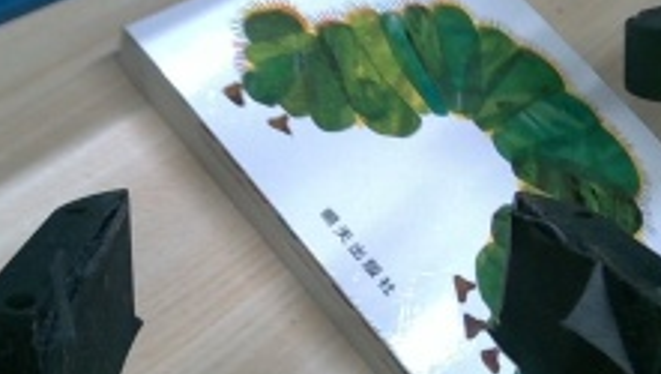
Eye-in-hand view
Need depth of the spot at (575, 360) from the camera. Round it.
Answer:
Roughly 0.08 m.
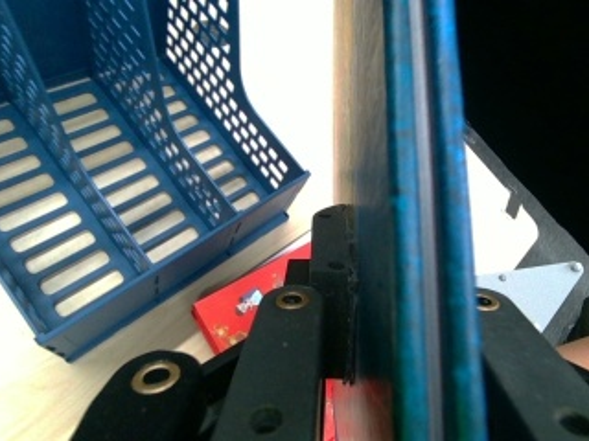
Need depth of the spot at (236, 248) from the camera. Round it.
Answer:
Roughly 0.43 m.
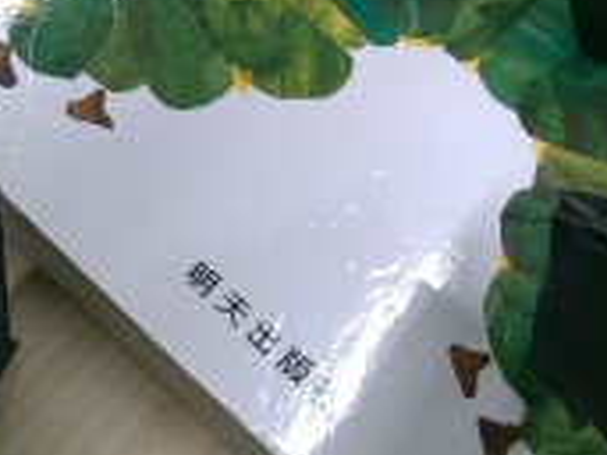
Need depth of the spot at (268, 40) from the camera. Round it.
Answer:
Roughly 0.12 m.
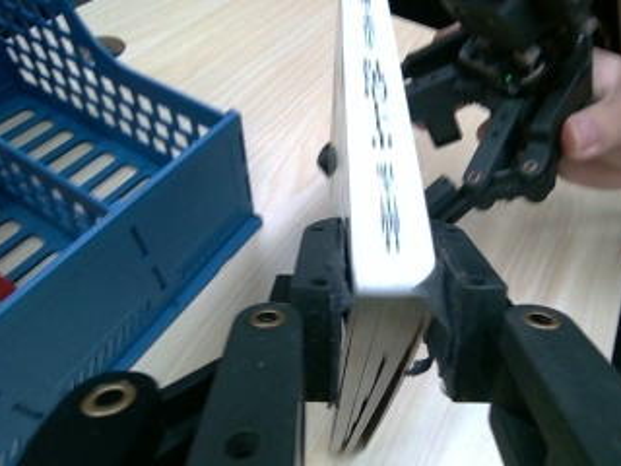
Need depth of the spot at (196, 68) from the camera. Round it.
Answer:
Roughly 0.42 m.
